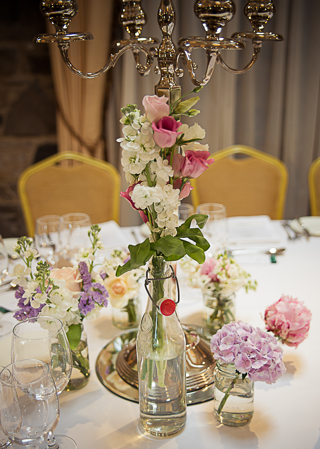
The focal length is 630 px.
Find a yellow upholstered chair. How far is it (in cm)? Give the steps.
Pixel: (69, 188)
Edge pixels: (18, 191), (119, 186)
Size in the image = √((119 - 18)² + (191 - 186)²) = 101 px
Physical size ≈ 38.9 cm
Depth = focal length × physical size / size in the image = 630 × 38.9 / 101 = 242.6 cm
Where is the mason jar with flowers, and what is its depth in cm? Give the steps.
Pixel: (62, 297)
Edge pixels: (30, 239), (87, 382)
Size in the image = √((87 - 30)² + (382 - 239)²) = 154 px
Physical size ≈ 30.1 cm
Depth = focal length × physical size / size in the image = 630 × 30.1 / 154 = 123.1 cm
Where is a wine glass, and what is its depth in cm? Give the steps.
Pixel: (74, 234)
Edge pixels: (67, 264), (78, 212)
Size in the image = √((78 - 67)² + (264 - 212)²) = 53 px
Physical size ≈ 14.1 cm
Depth = focal length × physical size / size in the image = 630 × 14.1 / 53 = 167.6 cm
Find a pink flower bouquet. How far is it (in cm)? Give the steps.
Pixel: (288, 320)
Edge pixels: (277, 301), (301, 342)
Size in the image = √((301 - 277)² + (342 - 301)²) = 48 px
Physical size ≈ 9.7 cm
Depth = focal length × physical size / size in the image = 630 × 9.7 / 48 = 127.3 cm
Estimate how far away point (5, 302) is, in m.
1.588
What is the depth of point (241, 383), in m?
1.156
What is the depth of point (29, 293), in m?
1.191
